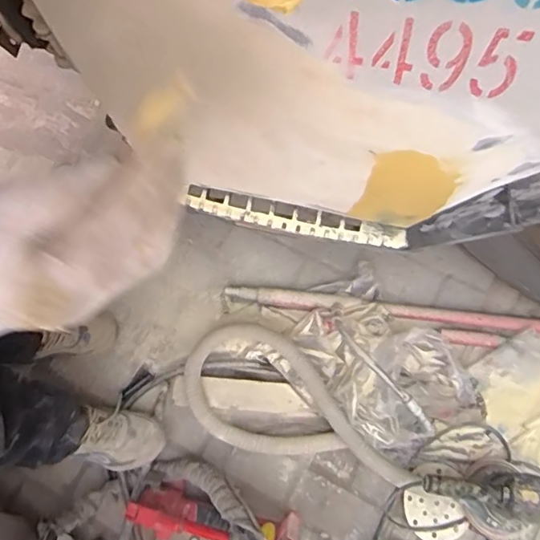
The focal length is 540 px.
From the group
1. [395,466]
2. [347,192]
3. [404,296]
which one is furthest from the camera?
[404,296]

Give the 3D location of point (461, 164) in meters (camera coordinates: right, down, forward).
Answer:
(0.187, -0.103, 0.521)

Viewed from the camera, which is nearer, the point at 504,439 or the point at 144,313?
the point at 504,439

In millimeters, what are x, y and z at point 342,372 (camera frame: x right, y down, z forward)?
(148, 210, 1112)

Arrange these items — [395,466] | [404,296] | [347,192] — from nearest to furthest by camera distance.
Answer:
[347,192] → [395,466] → [404,296]

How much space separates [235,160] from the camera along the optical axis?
0.641 metres

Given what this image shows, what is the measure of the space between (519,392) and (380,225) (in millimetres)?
587

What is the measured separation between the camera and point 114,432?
1055 mm

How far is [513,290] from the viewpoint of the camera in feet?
3.802

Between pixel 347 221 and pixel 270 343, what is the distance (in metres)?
0.425

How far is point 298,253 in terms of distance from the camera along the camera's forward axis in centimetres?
125.1

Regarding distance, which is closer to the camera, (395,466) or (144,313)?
(395,466)

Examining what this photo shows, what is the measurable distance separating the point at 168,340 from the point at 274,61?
0.865 metres

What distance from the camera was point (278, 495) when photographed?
43.26 inches

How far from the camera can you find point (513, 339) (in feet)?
3.669

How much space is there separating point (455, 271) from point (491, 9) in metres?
0.904

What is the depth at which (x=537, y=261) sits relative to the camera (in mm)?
1025

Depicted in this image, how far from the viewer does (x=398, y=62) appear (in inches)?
15.86

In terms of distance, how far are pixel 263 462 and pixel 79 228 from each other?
94.4cm

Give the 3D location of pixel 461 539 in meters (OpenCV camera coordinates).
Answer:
(0.375, 0.527, 1.062)

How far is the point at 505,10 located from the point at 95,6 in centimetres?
29.6

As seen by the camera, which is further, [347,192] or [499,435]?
[499,435]

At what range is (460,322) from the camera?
114.9cm
